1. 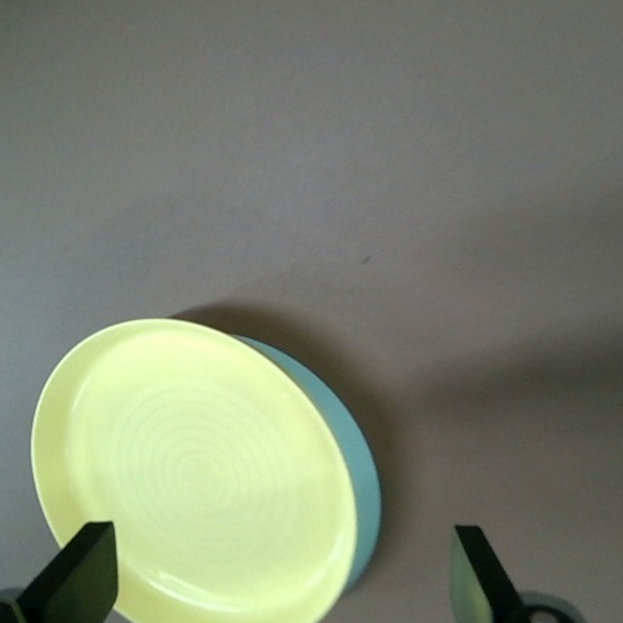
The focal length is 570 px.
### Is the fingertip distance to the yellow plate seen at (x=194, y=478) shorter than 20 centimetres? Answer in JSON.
{"result": true}

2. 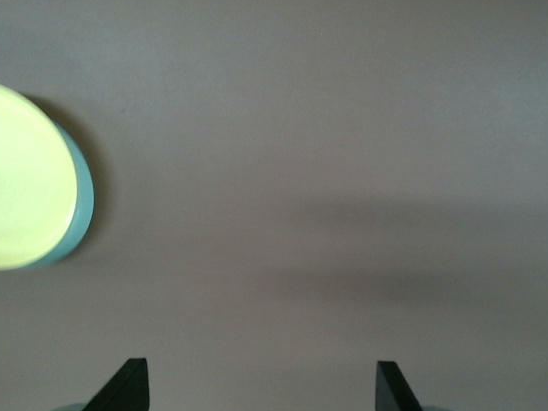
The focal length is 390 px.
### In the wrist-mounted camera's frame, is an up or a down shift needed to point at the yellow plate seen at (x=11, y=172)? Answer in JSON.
{"result": "up"}

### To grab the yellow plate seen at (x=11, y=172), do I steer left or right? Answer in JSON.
{"result": "left"}

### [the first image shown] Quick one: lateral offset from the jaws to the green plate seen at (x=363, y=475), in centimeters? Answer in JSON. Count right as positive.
{"right_cm": 2.9}

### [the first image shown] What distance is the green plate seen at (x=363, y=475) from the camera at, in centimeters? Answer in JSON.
{"result_cm": 27.8}

